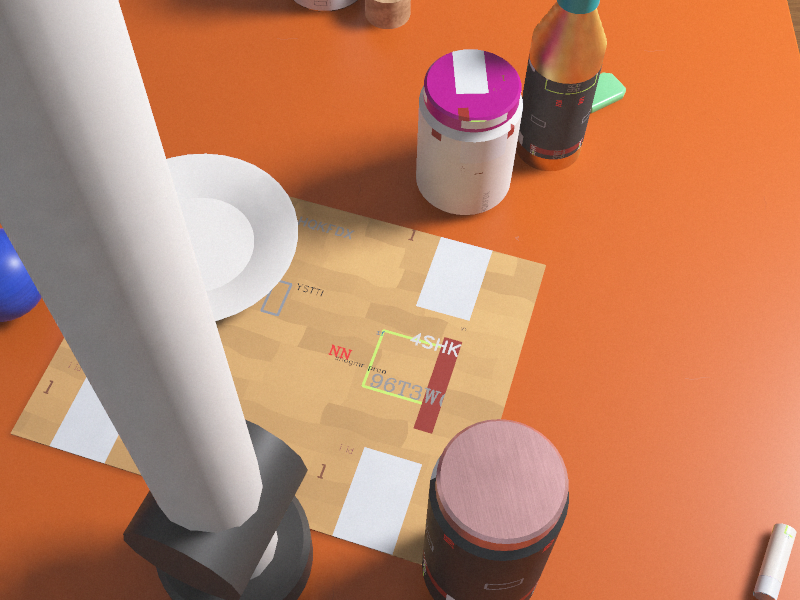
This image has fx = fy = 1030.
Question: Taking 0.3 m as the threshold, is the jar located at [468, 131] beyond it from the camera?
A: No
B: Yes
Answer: B

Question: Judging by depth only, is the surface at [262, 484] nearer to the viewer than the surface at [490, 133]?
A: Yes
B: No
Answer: A

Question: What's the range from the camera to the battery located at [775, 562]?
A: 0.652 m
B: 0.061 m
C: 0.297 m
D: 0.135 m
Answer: A

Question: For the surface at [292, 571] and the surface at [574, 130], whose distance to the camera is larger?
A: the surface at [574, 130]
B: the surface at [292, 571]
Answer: A

